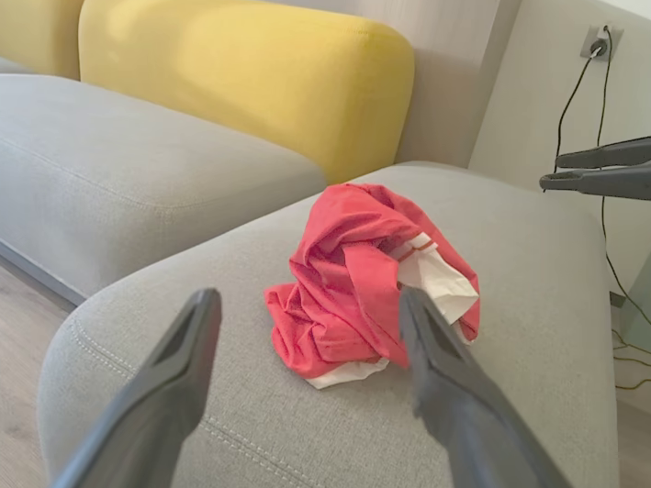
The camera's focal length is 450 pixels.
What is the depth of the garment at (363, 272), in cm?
38.4
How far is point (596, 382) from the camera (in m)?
0.461
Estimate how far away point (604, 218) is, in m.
1.316
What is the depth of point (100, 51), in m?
1.498
